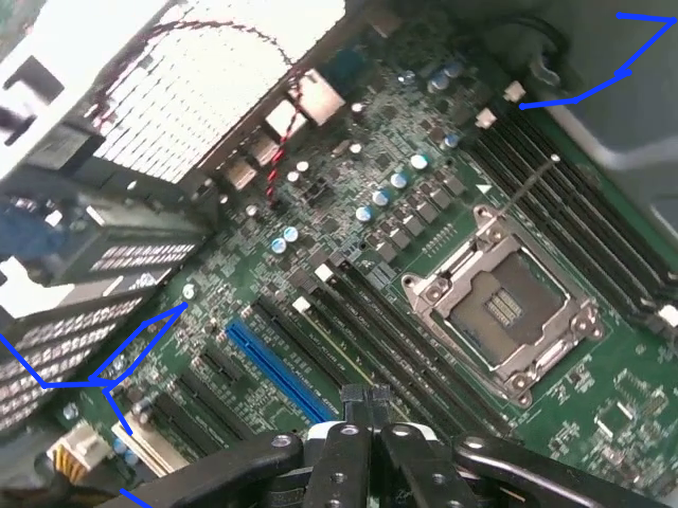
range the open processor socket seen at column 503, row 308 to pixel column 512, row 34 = 14.4cm
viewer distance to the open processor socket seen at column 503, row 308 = 23.5cm
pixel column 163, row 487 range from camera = 7.7cm
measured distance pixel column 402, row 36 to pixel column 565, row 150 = 11.2cm
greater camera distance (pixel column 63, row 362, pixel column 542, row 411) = Pixel column 542, row 411
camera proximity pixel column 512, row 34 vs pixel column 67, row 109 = Pixel column 67, row 109
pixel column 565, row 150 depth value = 23.2cm
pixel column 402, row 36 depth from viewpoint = 23.1cm
